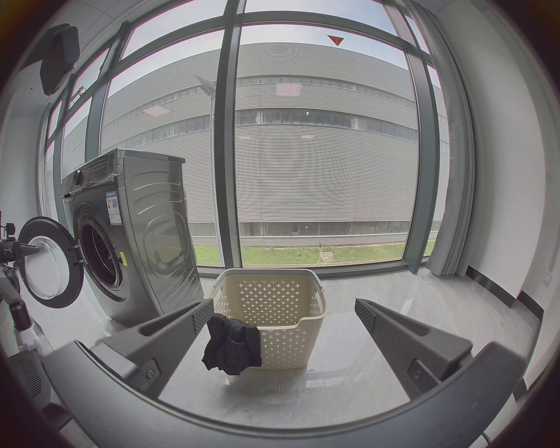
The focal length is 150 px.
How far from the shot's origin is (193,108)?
2.501 feet

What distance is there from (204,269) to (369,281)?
125.2cm

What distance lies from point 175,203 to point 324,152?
0.866 meters

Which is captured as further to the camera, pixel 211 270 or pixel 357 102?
pixel 211 270

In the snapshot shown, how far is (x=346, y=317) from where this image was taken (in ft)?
2.330

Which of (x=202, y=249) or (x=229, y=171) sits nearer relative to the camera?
(x=229, y=171)

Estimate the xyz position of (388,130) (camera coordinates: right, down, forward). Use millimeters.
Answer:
(748, -646, 812)

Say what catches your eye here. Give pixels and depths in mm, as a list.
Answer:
- laundry basket [271,315]: 659 mm
- black garment [232,346]: 335 mm

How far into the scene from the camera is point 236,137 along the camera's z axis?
818 millimetres

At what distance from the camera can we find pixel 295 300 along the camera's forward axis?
62.5 cm

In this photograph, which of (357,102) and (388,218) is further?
(388,218)

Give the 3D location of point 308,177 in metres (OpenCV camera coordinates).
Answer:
(0.172, -0.284, 0.899)

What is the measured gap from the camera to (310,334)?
0.382 m

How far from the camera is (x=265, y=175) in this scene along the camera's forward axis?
0.890 metres

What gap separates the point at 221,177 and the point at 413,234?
59.56 inches

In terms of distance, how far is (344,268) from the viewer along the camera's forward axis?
1.102 meters

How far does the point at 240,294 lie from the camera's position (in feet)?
2.041

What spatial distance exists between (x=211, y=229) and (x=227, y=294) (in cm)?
55.0
